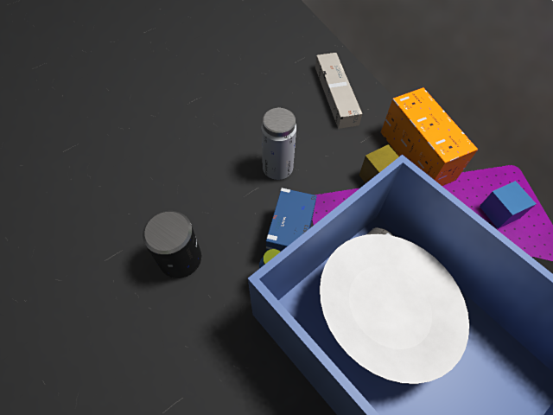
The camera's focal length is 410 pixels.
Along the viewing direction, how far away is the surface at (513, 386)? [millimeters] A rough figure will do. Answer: It's roughly 613 millimetres from the lens.
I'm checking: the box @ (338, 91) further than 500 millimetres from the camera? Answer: yes
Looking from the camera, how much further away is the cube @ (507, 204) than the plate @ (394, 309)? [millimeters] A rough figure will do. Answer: Depth difference is 109 millimetres.
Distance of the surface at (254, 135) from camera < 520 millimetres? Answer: no
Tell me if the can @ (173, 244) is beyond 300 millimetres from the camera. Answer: yes
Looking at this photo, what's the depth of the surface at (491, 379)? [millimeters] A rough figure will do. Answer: Looks like 617 millimetres.
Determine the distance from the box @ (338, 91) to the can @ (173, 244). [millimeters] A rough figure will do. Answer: Close to 490 millimetres.
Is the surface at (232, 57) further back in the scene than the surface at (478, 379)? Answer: yes
